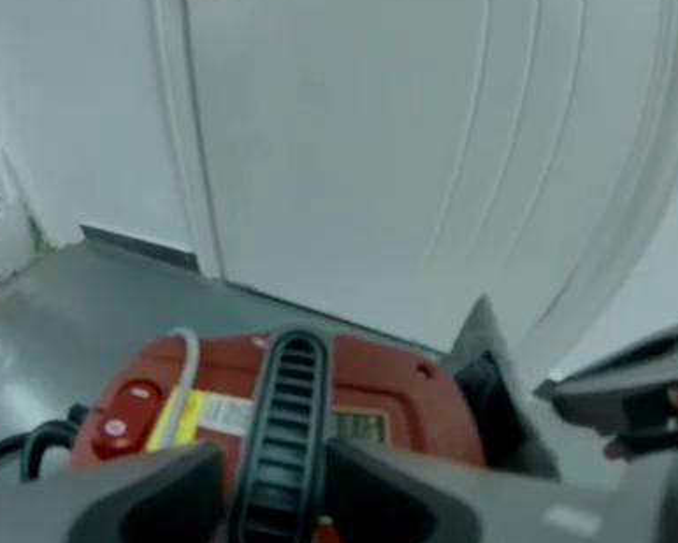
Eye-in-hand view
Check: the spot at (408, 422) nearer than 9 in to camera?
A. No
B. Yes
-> B. Yes
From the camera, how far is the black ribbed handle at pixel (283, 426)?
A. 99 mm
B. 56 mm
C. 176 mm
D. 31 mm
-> A. 99 mm
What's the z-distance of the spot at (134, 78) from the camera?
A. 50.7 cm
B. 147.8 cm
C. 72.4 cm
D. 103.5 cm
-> A. 50.7 cm
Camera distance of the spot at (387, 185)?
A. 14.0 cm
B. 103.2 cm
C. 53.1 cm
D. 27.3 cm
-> C. 53.1 cm
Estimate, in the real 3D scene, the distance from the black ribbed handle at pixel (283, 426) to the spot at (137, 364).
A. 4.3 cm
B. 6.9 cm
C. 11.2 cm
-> C. 11.2 cm
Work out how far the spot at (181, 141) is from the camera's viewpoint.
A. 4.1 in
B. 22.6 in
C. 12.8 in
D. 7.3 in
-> B. 22.6 in
